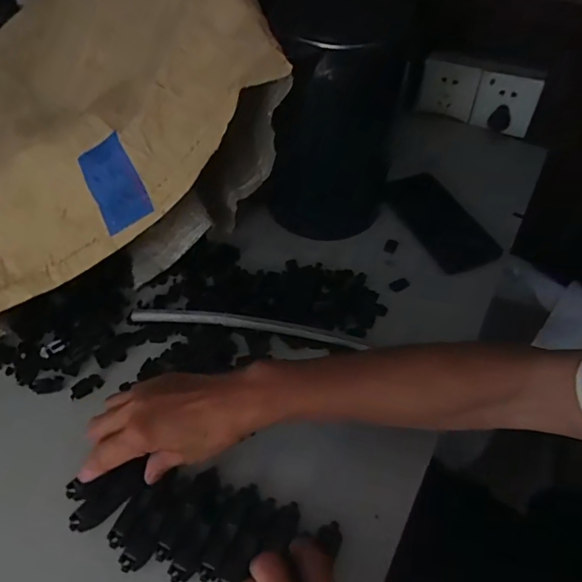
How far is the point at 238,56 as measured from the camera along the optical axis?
424mm

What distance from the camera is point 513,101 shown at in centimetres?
71.6

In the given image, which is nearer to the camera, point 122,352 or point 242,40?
point 242,40

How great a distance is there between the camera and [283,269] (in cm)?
54.9

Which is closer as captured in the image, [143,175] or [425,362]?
[425,362]

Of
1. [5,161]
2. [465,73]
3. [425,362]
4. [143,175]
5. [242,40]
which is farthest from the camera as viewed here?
[465,73]

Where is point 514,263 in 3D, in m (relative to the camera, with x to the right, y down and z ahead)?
(0.337, -0.041, 0.738)

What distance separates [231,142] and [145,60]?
0.392 ft

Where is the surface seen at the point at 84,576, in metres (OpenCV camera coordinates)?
(-0.152, 0.210, 0.360)

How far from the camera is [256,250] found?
1.856 ft

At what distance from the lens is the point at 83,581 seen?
0.359 m

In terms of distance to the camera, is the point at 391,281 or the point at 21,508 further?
the point at 391,281

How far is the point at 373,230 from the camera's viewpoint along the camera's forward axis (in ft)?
1.986

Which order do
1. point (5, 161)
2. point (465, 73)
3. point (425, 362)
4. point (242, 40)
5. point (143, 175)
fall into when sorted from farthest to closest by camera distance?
point (465, 73)
point (5, 161)
point (143, 175)
point (242, 40)
point (425, 362)

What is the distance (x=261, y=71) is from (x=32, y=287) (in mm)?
293

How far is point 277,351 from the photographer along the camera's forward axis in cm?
49.1

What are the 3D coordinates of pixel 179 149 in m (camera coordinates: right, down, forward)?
(-0.104, -0.131, 0.455)

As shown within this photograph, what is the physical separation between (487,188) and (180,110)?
16.16 inches

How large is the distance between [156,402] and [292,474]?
13.6cm

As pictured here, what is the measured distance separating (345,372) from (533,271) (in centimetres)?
49.2

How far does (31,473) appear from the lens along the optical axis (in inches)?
16.18

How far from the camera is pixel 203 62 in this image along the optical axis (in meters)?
0.449

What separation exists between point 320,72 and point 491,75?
378 millimetres
